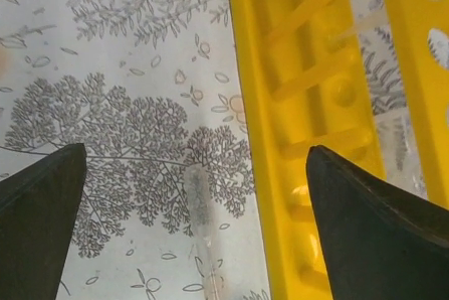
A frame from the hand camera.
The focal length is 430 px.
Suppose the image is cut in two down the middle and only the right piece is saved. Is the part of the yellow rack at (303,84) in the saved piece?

yes

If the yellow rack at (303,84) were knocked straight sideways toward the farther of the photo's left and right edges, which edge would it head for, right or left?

left

